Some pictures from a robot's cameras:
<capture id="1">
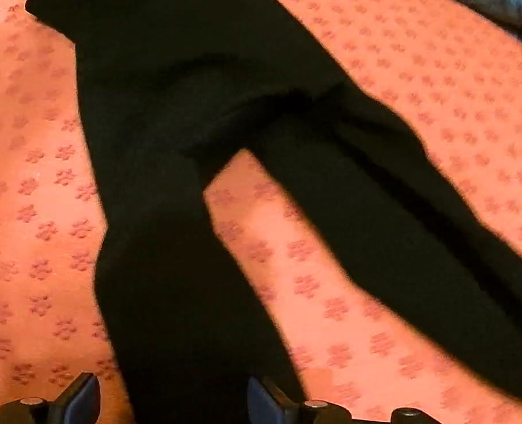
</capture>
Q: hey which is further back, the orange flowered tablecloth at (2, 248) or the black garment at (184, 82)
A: the black garment
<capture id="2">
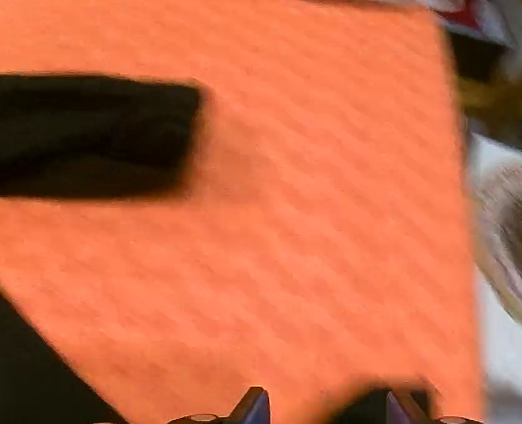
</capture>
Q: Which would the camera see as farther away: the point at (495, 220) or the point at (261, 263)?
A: the point at (495, 220)
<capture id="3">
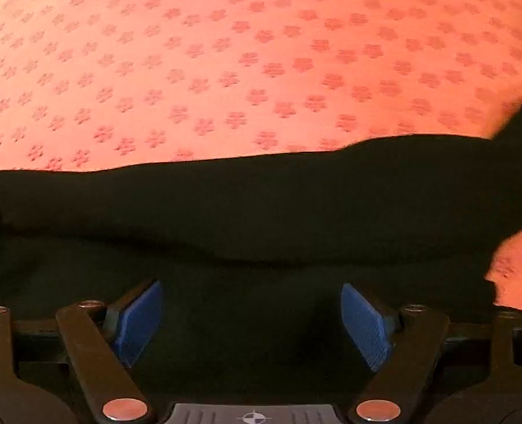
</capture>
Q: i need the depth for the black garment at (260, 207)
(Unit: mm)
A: ~197 mm
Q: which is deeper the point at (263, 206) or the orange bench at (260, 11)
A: the orange bench at (260, 11)
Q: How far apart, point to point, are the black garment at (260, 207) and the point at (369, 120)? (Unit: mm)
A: ~79 mm
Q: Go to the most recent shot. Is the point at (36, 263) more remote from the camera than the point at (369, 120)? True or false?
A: false
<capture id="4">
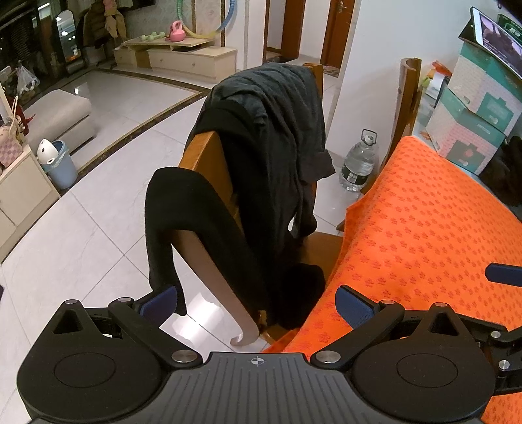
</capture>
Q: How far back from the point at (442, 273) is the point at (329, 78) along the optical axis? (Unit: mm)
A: ~2381 mm
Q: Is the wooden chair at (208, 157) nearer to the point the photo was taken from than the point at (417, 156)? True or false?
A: true
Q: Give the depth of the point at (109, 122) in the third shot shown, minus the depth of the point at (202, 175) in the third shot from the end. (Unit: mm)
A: -91 mm
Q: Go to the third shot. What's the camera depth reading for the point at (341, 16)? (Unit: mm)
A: ~250 mm
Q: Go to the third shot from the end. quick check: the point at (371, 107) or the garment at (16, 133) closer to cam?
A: the garment at (16, 133)
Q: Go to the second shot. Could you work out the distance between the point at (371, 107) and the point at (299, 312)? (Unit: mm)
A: ~180 mm
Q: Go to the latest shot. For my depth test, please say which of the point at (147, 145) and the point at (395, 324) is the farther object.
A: the point at (147, 145)
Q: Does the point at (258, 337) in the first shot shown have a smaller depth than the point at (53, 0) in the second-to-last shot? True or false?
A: true
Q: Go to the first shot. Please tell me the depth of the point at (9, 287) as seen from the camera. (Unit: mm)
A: ~175 mm
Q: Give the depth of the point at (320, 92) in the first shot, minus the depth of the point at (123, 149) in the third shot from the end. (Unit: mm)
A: -57 mm
